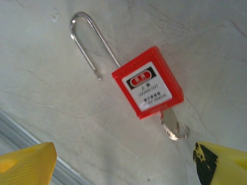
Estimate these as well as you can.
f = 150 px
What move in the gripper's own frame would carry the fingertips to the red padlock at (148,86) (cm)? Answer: Right: 1.8 centimetres, then up: 2.7 centimetres, then forward: 3.5 centimetres.
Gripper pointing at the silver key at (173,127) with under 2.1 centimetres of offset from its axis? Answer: No.
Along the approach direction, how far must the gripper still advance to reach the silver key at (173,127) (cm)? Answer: 4.1 centimetres.
